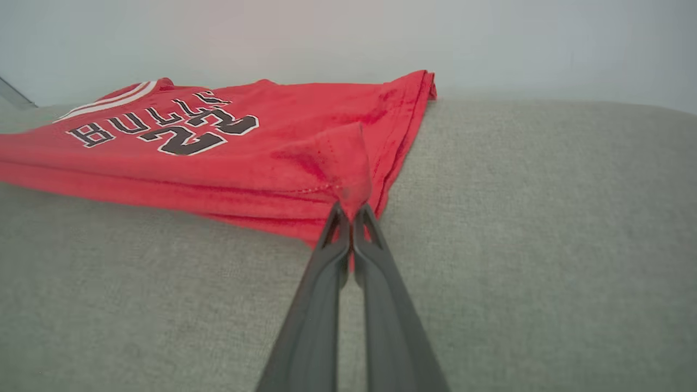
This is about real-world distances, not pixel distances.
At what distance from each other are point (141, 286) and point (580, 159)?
14.14 inches

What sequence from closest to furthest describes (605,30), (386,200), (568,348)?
(568,348) → (386,200) → (605,30)

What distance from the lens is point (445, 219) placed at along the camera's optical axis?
19.2 centimetres

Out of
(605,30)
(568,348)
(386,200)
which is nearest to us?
(568,348)

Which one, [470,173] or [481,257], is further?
[470,173]

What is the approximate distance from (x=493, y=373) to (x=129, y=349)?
0.211 m

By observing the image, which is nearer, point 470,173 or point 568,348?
point 568,348

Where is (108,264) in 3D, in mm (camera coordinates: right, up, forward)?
(-179, -54, 193)

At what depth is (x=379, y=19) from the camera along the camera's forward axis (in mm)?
348

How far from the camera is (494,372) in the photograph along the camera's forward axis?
0.137 metres

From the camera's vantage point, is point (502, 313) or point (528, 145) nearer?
point (502, 313)

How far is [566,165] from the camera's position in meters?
0.219

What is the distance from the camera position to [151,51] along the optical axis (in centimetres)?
43.2

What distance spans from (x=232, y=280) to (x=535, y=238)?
0.676 feet

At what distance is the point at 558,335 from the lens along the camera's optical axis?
0.144 metres

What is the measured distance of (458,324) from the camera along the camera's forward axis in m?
0.151

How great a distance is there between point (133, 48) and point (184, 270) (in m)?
0.458

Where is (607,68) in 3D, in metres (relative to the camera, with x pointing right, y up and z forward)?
(0.363, 0.172, 0.352)

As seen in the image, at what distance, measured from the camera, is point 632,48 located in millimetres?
326

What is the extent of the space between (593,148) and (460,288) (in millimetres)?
193

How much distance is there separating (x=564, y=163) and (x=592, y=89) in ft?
0.884

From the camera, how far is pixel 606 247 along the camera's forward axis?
17.2 centimetres

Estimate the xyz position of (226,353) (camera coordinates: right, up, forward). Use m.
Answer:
(-0.069, -0.093, 0.151)
